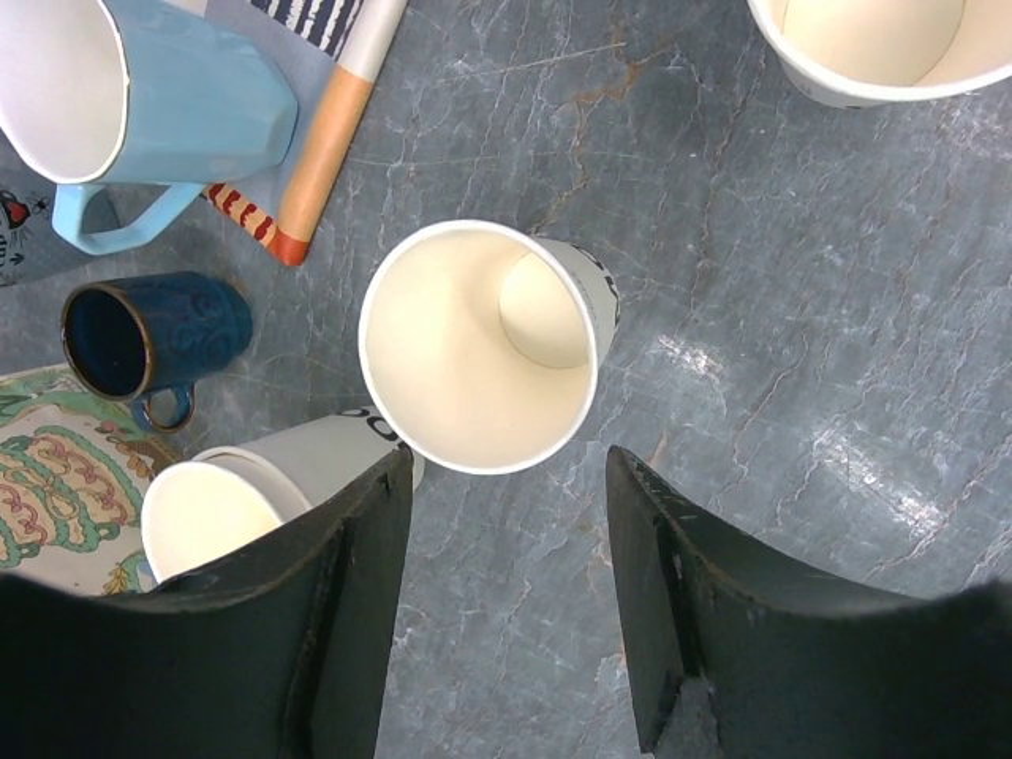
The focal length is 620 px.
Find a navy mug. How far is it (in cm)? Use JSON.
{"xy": [192, 323], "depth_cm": 33.5}
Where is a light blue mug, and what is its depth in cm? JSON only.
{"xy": [143, 94], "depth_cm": 23.5}
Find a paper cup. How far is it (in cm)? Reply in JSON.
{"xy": [486, 328], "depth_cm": 30.4}
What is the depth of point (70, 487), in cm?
36.5
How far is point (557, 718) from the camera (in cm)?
38.1
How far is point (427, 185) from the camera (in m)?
0.32
